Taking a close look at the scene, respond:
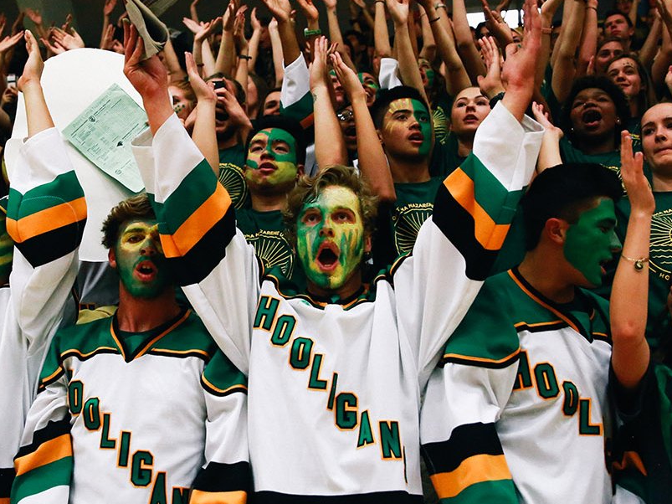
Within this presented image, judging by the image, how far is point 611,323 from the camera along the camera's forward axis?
9.68 feet

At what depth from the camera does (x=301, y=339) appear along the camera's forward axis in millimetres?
2979

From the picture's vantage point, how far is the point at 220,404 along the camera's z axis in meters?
2.96

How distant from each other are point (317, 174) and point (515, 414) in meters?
1.06

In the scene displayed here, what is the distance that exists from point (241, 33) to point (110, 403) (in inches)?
133

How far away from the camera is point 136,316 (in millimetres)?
3219

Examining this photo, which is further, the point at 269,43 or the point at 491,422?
the point at 269,43

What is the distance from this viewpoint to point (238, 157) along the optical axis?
448cm

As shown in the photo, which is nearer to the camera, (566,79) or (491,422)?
(491,422)

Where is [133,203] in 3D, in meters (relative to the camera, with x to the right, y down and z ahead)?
(-0.71, -0.17, 3.26)

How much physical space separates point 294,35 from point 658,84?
6.52ft

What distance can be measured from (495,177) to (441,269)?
322 millimetres

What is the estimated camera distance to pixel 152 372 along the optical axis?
3043mm

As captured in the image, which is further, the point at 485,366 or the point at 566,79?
the point at 566,79

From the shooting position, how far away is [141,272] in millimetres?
3173

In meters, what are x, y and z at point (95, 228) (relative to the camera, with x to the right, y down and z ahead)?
(-0.90, -0.09, 3.46)

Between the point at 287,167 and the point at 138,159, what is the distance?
106cm

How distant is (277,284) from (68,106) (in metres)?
1.19

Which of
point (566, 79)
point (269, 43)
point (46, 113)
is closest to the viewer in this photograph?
point (46, 113)

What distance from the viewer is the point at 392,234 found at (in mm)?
3780

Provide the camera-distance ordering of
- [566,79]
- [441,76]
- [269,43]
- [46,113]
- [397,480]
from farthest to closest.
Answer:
[269,43], [441,76], [566,79], [46,113], [397,480]

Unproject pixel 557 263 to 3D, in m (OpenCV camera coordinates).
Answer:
(0.70, 0.04, 3.12)

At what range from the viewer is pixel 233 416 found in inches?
115
